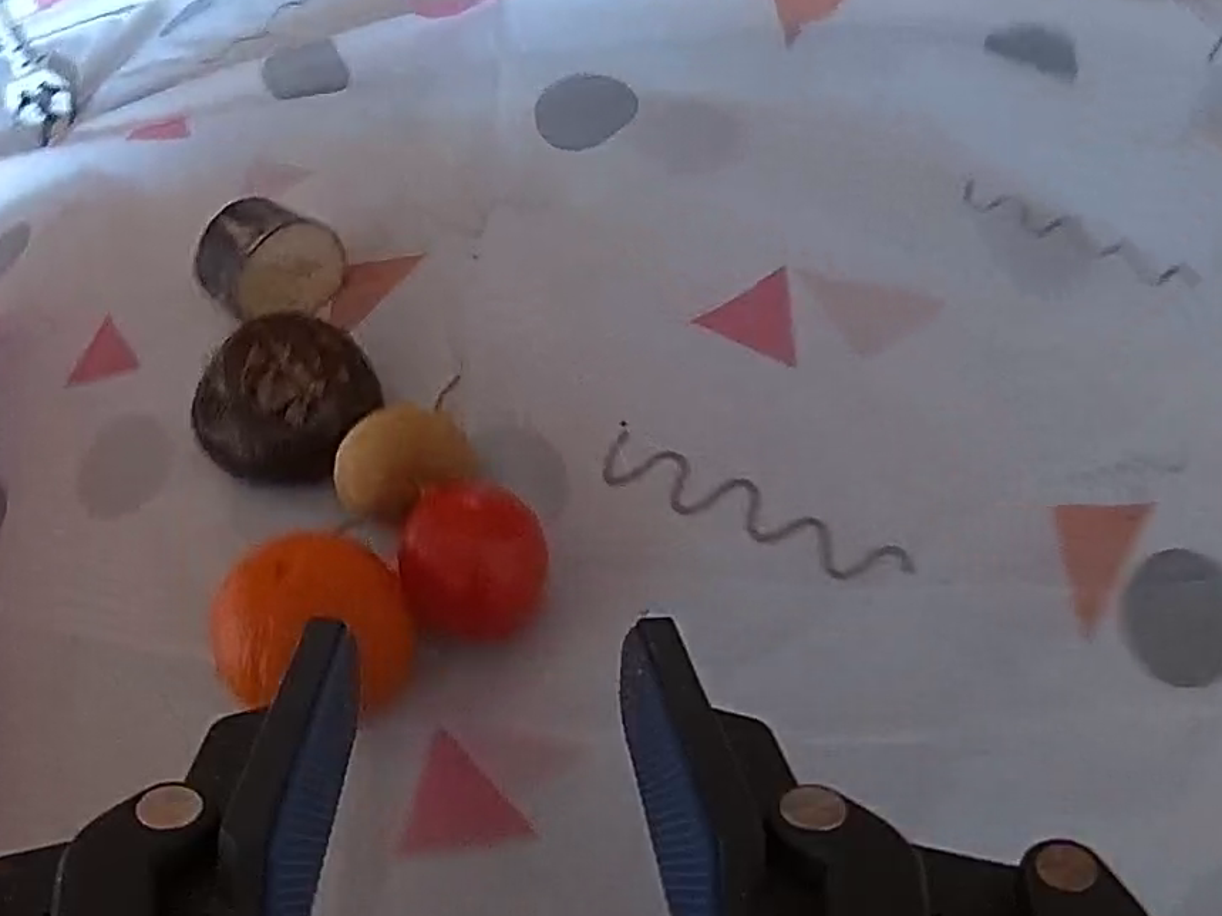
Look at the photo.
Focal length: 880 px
When the dark lumpy fruit near (289, 387) is dragged toward the photo's centre, which side of it leads, right or left? right
To hold on to the dark lumpy fruit near (289, 387) for as long as possible while panning, which way should the camera go, left or right? left
